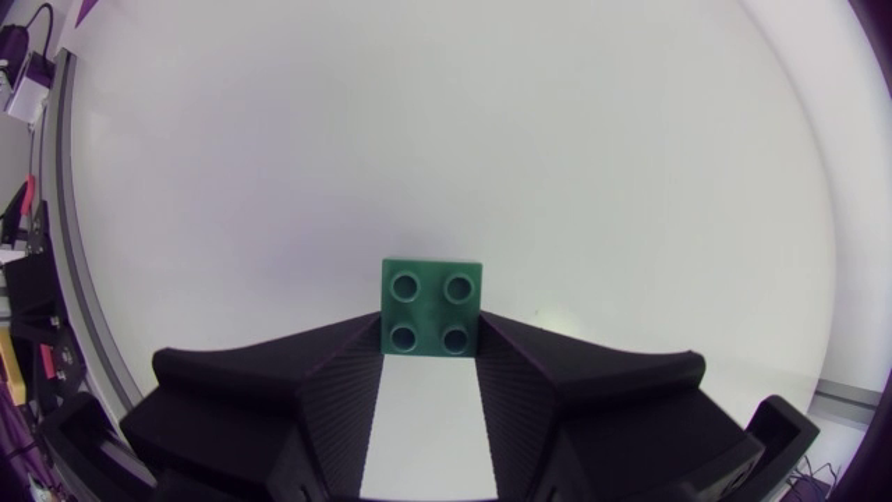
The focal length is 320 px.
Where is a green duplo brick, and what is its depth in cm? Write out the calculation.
Location: (434, 308)
Opposite edges: (380, 306), (479, 310)
Apparent size = √((479 - 380)² + (310 - 306)²) = 99 px
True size ≈ 3.2 cm
Distance = focal length × true size / apparent size = 320 × 3.2 / 99 = 10.3 cm
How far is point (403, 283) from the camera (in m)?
0.099
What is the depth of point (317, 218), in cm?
15.5
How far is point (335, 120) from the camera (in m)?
0.159
